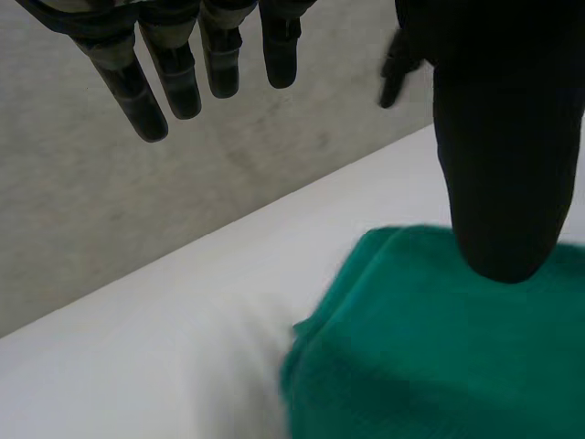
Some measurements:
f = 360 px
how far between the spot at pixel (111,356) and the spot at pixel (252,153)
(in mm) about 418 millimeters
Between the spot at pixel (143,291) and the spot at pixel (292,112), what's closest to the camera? the spot at pixel (143,291)
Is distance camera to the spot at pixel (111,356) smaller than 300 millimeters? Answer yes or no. no
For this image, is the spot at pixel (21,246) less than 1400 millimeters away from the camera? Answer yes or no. yes
